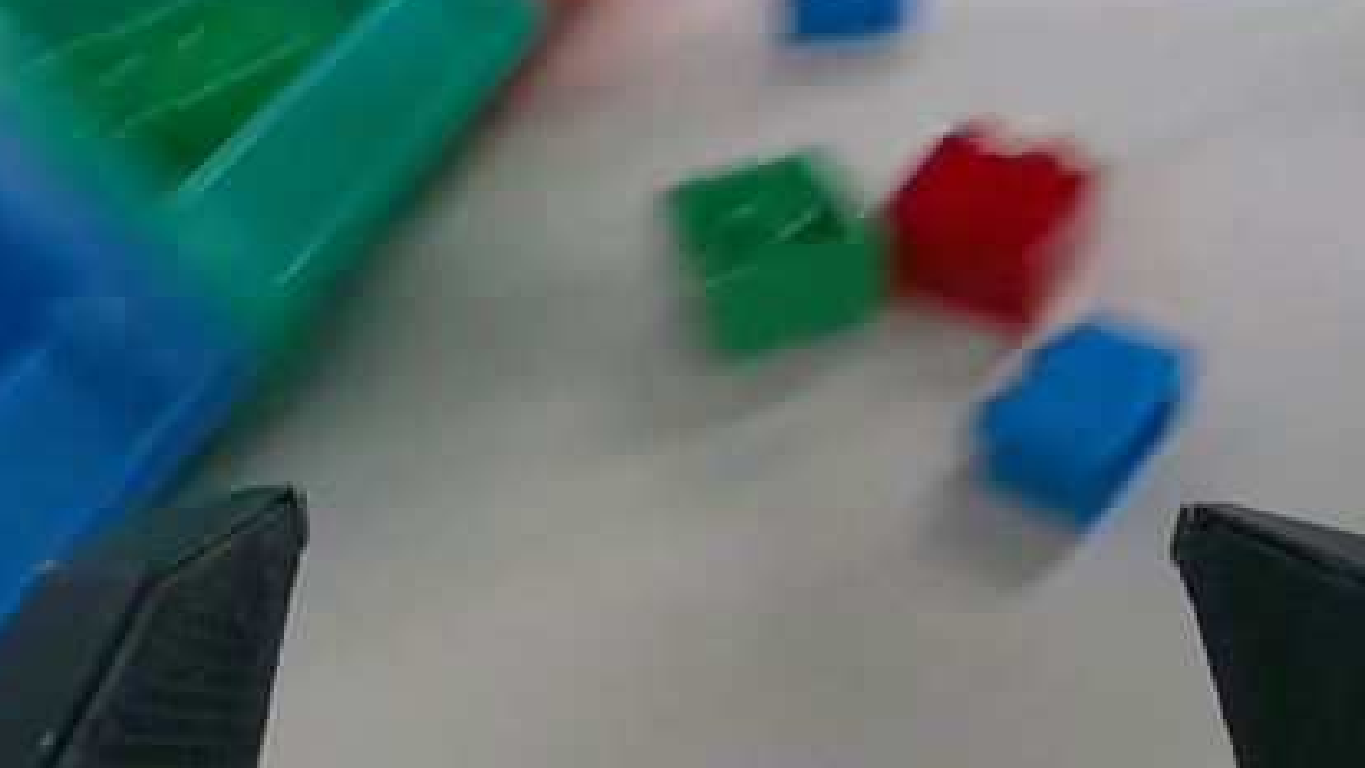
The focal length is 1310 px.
For my lab report, what is the width of the red block at [987, 222]? Tell me briefly.
Probably around 3.4 cm.
From this photo, how wide is the small blue block at [1083, 420]? Tell me briefly.
Approximately 2.4 cm.
In the actual world, the red block at [987, 222] is how far from the green bin at [268, 34]? Tell me briefly.
Estimated: 14.8 cm.
